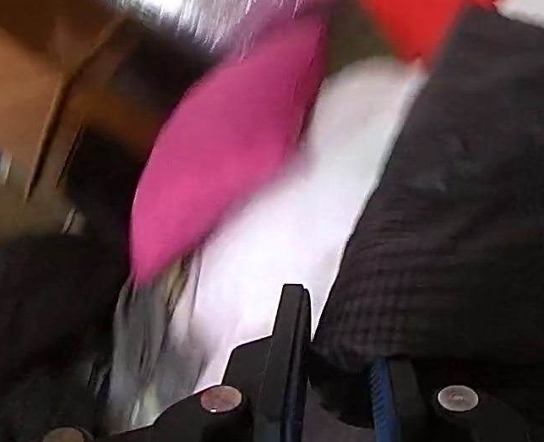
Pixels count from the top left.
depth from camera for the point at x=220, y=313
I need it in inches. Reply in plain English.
Looking through the camera, the point at x=220, y=313 is about 29.0 inches away.
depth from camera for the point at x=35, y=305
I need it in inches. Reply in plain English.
Looking through the camera, the point at x=35, y=305 is about 32.1 inches away.
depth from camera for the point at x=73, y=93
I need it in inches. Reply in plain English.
Looking through the camera, the point at x=73, y=93 is about 37.1 inches away.
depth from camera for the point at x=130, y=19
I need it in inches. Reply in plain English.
Looking through the camera, the point at x=130, y=19 is about 40.9 inches away.
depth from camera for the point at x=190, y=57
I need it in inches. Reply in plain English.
Looking through the camera, the point at x=190, y=57 is about 40.9 inches away.
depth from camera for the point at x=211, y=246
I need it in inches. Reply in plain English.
Looking through the camera, the point at x=211, y=246 is about 29.5 inches away.
